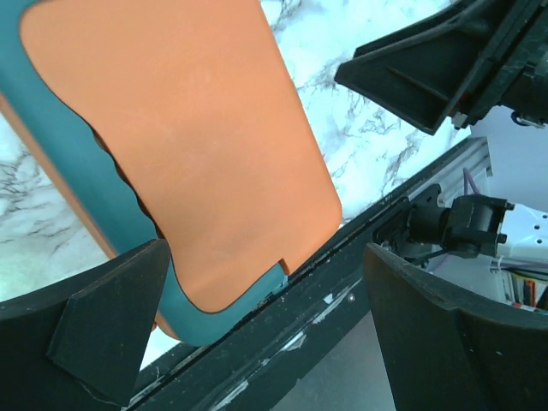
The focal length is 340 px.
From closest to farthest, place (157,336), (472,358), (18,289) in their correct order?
1. (472,358)
2. (18,289)
3. (157,336)

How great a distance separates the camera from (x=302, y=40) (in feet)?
1.38

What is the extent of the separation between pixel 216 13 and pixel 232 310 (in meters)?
0.17

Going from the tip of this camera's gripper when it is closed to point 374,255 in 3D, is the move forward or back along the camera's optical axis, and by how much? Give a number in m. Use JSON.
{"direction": "back", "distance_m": 0.020}

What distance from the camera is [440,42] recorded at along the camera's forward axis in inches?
7.92

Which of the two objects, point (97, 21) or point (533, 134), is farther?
point (533, 134)

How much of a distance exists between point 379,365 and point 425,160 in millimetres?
363

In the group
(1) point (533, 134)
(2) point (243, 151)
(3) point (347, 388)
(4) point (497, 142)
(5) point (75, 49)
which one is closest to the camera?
(5) point (75, 49)

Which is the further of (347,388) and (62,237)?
(347,388)

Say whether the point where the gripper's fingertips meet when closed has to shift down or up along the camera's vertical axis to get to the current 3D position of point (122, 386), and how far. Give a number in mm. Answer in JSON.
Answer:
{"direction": "down", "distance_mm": 39}

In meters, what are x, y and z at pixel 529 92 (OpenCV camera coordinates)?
(0.157, -0.073, 0.205)

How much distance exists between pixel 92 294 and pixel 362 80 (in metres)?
0.21

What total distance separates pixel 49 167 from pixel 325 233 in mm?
175

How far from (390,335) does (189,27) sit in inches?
6.97

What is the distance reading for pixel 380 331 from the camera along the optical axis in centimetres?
12.1

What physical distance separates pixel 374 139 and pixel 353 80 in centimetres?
29.4

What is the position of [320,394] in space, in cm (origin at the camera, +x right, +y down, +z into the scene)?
(6.3, 26.3, 47.4)

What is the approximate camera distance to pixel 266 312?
41.6 centimetres

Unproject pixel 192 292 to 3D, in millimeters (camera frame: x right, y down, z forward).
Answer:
(-48, 47, 190)

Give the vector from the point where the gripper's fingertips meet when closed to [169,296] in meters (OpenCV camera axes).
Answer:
(-0.052, 0.029, 0.034)

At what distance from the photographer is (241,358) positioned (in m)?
0.40

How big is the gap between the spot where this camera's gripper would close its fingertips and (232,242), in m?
0.06

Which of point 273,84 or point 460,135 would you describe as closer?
point 273,84

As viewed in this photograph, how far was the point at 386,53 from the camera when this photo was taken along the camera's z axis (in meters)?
0.22

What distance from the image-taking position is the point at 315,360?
46.4cm

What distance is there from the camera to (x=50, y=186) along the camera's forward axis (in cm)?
27.6

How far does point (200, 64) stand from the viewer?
7.25 inches
